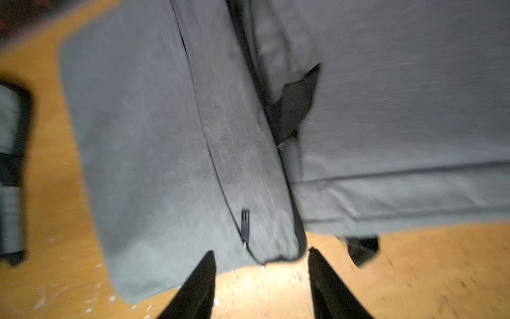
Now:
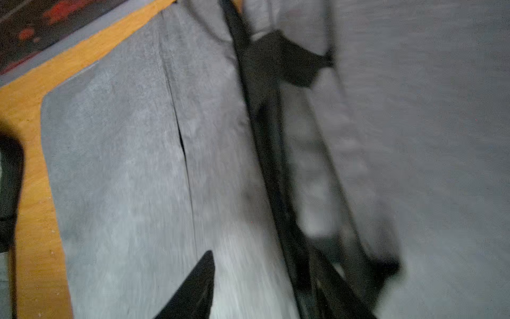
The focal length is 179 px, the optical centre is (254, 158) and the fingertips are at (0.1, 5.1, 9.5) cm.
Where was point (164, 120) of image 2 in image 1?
[169, 33]
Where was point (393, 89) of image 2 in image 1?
out of view
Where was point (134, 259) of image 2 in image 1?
[147, 139]
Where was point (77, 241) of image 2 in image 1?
[95, 143]
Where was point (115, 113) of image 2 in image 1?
[128, 38]
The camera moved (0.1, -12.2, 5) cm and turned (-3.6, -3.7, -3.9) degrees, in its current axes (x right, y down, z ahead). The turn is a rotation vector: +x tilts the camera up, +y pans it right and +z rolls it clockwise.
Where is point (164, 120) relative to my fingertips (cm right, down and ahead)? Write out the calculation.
Same point in image 1: (169, 33)
Lens distortion: small, but non-square pixels can throw off triangulation
Estimated depth ≈ 15.1 cm
Right of the camera ≈ -7.6 cm
Down from the camera ≈ -3.0 cm
From the fingertips = (right, down, depth) − fingertips = (-7.6, -3.0, 15.1) − (0.1, 5.1, 9.5) = (-7.7, -8.1, 5.6) cm
Between the fingers? no
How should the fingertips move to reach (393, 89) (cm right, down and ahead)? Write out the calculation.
Same point in image 1: out of view, so can't triangulate
Estimated depth ≈ 9.6 cm
Right of the camera ≈ 7.5 cm
Down from the camera ≈ -3.5 cm
From the fingertips = (right, down, depth) − fingertips = (7.5, -3.5, 9.6) − (0.1, 5.1, 9.5) = (7.4, -8.6, 0.1) cm
Between the fingers? no
